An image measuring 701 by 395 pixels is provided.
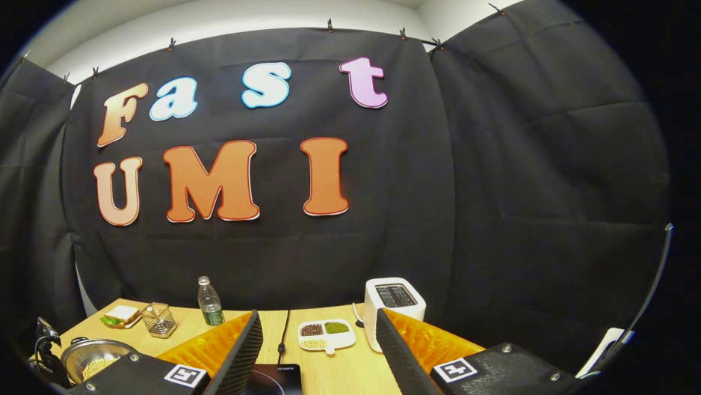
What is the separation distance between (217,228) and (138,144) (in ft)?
1.743

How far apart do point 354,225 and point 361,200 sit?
104mm

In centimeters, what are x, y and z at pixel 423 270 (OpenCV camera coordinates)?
(31.4, 33.8, 93.0)

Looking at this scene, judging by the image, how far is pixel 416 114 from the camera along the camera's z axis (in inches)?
37.38

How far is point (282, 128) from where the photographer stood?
0.814 metres

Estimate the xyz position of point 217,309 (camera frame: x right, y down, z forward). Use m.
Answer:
(-0.357, 0.353, 0.520)

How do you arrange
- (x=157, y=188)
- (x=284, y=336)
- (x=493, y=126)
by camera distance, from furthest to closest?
(x=493, y=126), (x=157, y=188), (x=284, y=336)

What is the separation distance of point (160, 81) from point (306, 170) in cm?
81.4

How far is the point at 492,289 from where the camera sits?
0.765 metres

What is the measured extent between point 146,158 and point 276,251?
674mm

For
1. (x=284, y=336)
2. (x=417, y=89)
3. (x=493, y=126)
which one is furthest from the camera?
(x=417, y=89)

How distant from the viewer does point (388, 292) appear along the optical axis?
1.778ft

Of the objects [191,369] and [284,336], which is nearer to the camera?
[191,369]

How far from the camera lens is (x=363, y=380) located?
0.367m

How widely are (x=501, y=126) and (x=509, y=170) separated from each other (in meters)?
0.205

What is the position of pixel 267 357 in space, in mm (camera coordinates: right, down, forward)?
(-192, 460, 448)

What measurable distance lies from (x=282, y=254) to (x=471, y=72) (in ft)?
4.012

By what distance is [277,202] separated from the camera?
2.634ft

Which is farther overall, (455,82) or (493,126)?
(455,82)

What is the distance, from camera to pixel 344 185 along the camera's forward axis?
861 millimetres

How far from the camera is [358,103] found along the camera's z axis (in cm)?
88.8

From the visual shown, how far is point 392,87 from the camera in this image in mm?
933

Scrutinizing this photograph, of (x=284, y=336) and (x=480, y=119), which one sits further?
(x=480, y=119)
